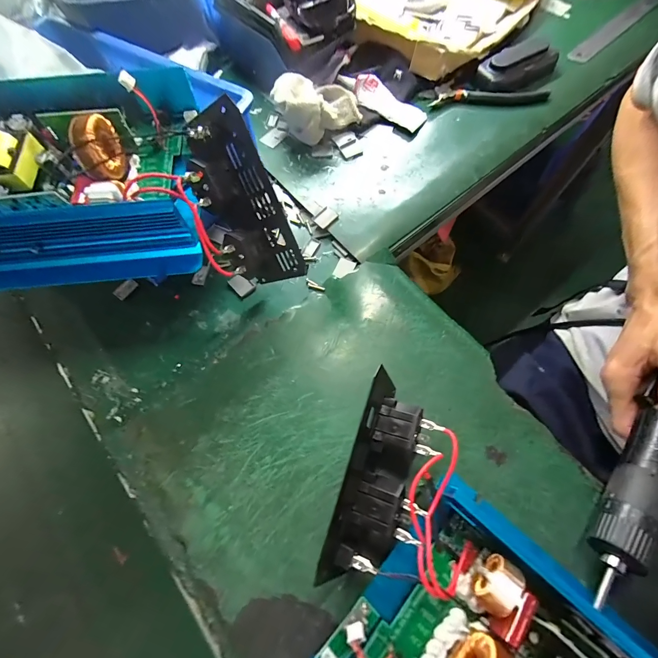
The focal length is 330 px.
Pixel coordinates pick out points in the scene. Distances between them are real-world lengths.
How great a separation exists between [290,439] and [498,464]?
167 mm

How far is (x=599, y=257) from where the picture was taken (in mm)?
1071

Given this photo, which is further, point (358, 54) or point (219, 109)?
point (358, 54)

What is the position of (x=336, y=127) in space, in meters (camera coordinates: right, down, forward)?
(0.009, -0.237, 0.392)

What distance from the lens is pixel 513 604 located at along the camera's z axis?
0.191m

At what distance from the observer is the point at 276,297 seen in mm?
326

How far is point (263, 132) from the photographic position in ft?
1.323

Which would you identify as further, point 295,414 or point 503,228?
point 503,228

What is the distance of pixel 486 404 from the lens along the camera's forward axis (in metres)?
0.280

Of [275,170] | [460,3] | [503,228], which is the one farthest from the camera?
[503,228]

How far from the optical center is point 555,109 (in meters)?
0.397

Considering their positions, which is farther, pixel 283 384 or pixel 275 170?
pixel 275 170

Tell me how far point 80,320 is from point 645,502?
18.51 inches

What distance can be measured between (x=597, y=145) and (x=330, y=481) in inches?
41.98

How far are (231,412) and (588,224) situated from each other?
122.1cm

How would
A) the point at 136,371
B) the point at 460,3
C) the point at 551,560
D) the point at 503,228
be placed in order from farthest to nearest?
the point at 503,228
the point at 460,3
the point at 136,371
the point at 551,560

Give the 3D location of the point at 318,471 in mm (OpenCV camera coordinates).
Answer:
(-9, 113, 264)

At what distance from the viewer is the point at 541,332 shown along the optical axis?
47.2cm

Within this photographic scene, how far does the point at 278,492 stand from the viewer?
25.9 cm

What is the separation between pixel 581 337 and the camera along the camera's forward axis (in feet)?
1.324

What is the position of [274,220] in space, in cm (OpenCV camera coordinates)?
(-4.6, -9.1, 27.8)

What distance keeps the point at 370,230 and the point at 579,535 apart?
12.05 inches

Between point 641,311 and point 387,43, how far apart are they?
1.322 feet
